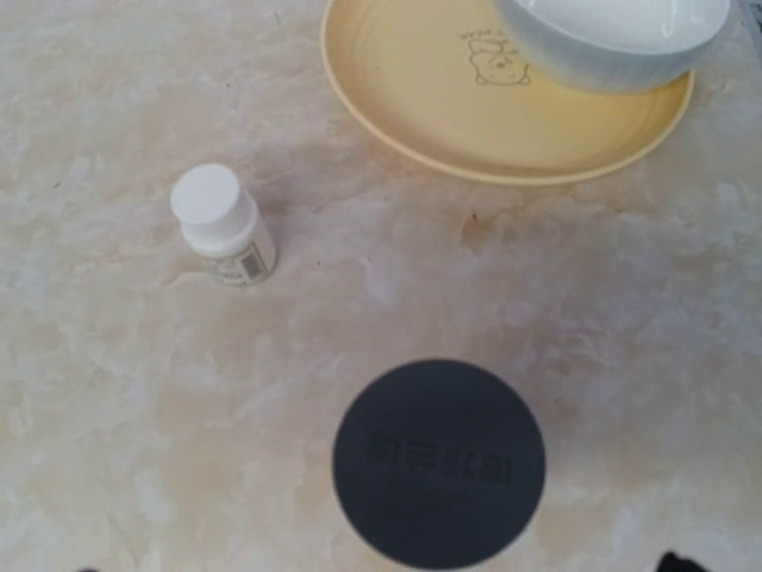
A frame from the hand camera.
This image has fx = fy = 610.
If the robot exchanged the positions of the small white bottle at (218, 215) and the lid at (441, 452), would the small white bottle at (218, 215) appear on the right or left of the lid at (441, 452)? -> Right
If someone pokes the right side of the lid at (441, 452) from the camera's perspective, does it slide closer or farther with respect to the small white bottle at (218, 215)? -> Closer
If you slide a card upward over the picture from the bottom, which of the lid at (441, 452) or the small white bottle at (218, 215) disappears sooner? -> The lid
To make 'the small white bottle at (218, 215) is ___ the camera than the lid at (441, 452)' true, which would you put in the blank, farther from or closer to? -> Farther from
